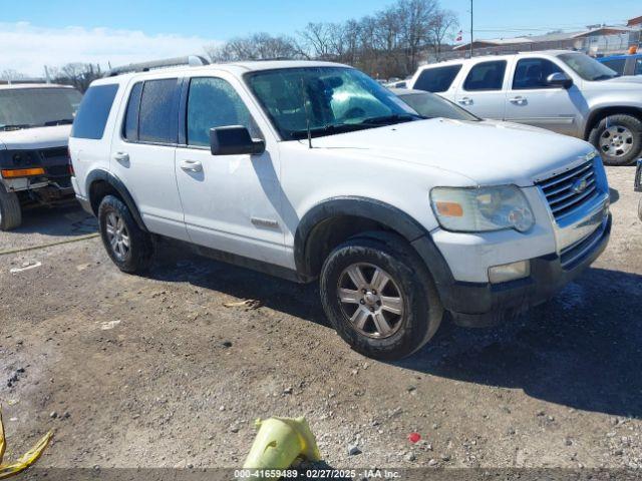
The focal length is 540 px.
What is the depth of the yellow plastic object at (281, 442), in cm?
250.2
